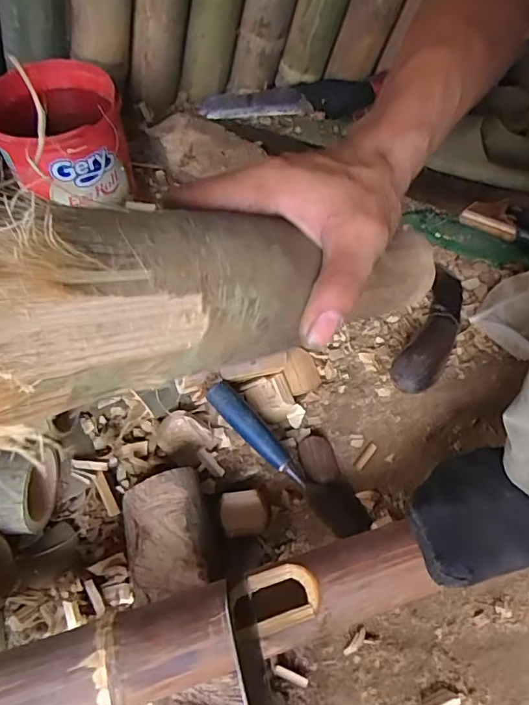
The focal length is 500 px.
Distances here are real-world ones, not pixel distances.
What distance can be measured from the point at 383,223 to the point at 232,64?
0.653 metres

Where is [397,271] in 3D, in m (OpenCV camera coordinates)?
(0.081, -0.049, 0.306)

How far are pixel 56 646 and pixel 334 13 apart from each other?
2.708 feet

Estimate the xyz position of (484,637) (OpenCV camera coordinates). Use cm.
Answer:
(18.1, 23.5, 41.7)

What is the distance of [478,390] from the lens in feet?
1.776

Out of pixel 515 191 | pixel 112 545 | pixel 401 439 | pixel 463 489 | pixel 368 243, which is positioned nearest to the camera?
pixel 368 243

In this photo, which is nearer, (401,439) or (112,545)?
(112,545)

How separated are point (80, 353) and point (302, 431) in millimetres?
372

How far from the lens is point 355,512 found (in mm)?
458

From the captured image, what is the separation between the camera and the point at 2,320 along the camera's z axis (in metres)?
0.134

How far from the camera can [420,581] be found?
1.206 feet

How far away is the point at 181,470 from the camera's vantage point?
1.397 ft

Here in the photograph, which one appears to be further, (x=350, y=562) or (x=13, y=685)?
(x=350, y=562)

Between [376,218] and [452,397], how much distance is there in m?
0.347

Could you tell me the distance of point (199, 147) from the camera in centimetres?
66.9

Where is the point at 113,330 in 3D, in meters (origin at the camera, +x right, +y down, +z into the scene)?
(-0.049, -0.007, 0.160)

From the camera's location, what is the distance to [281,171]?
0.776ft

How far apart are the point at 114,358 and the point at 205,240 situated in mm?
61

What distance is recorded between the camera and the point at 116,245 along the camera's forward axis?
0.537 feet

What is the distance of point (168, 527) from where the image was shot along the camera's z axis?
1.324ft

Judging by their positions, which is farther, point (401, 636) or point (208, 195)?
point (401, 636)

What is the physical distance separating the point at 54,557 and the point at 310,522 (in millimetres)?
224

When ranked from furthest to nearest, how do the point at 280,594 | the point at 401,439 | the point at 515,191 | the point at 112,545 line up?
the point at 515,191, the point at 401,439, the point at 112,545, the point at 280,594
